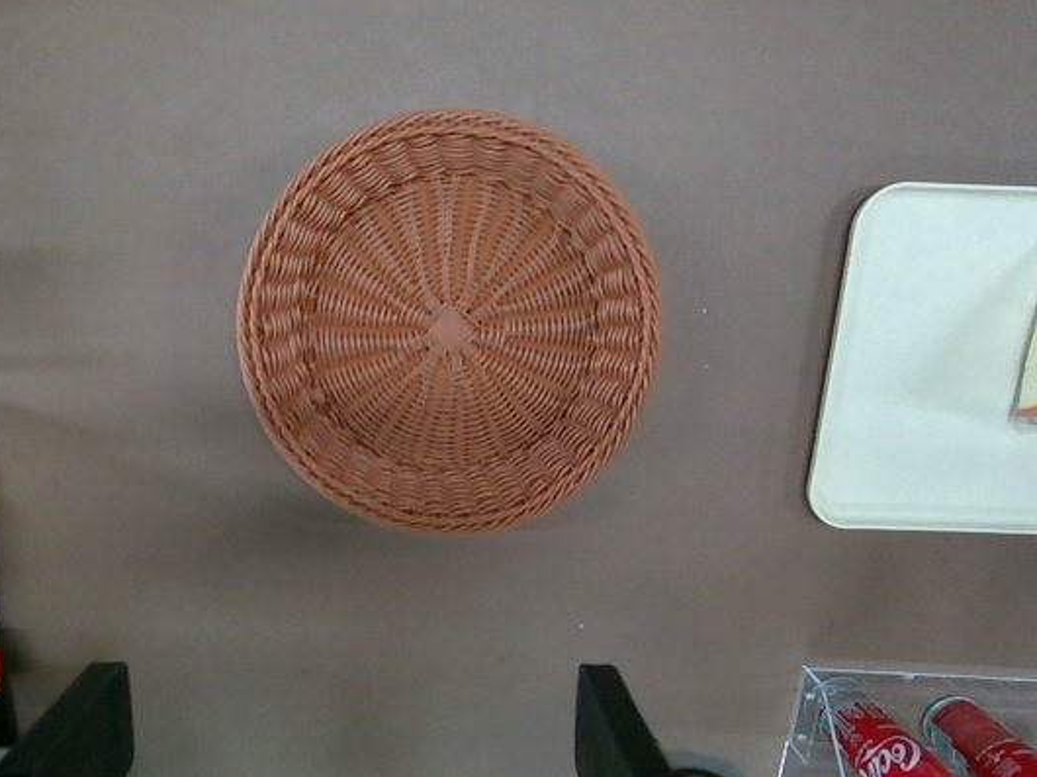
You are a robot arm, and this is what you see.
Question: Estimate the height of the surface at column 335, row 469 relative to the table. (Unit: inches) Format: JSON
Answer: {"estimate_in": 1.7}

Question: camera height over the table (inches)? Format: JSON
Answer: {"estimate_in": 22.9}

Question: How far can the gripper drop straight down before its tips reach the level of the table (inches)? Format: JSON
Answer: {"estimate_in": 17.2}

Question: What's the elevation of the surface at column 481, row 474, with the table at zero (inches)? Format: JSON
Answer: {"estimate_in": 0.9}

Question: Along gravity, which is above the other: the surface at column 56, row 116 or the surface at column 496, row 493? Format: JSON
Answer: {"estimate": "surface at column 496, row 493"}

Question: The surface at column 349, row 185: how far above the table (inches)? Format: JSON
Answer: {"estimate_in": 1.3}

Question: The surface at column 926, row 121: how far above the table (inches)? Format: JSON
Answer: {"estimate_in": 0.0}

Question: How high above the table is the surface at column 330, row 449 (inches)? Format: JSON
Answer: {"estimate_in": 1.3}

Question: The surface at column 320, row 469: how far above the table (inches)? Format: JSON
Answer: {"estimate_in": 2.0}

